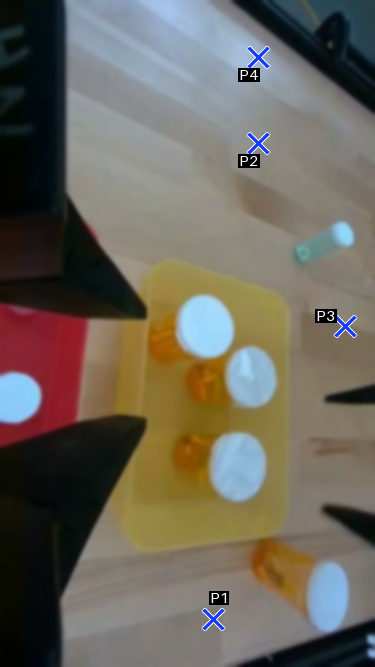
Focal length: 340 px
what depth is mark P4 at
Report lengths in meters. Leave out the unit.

0.432

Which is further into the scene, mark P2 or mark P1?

mark P2

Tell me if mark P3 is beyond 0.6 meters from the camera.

no

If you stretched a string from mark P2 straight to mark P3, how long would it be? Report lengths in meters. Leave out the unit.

0.252

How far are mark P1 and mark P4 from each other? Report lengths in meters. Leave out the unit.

0.622

